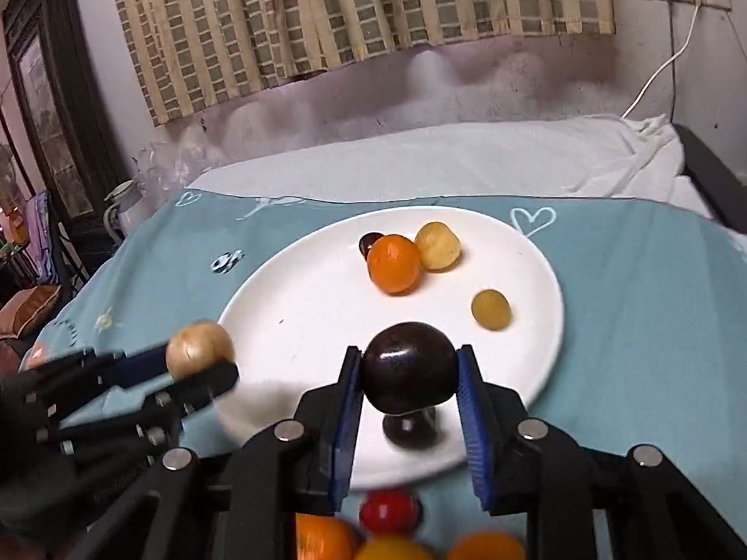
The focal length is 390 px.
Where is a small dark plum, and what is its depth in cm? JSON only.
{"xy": [408, 364], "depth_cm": 10.6}
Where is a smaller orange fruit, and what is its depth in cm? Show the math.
Pixel: (394, 259)
Edge pixels: (390, 235), (397, 294)
Apparent size = √((397 - 390)² + (294 - 235)²) = 59 px
Real size ≈ 4.6 cm
Depth = focal length × real size / apparent size = 390 × 4.6 / 59 = 30.4 cm
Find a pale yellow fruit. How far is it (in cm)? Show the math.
Pixel: (440, 248)
Edge pixels: (430, 222), (446, 268)
Apparent size = √((446 - 430)² + (268 - 222)²) = 49 px
Real size ≈ 3.9 cm
Depth = focal length × real size / apparent size = 390 × 3.9 / 49 = 31.0 cm
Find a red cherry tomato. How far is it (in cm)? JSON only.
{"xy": [387, 510], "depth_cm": 16.0}
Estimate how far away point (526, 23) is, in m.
0.683
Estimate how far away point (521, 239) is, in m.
0.289
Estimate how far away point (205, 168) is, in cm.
124.7
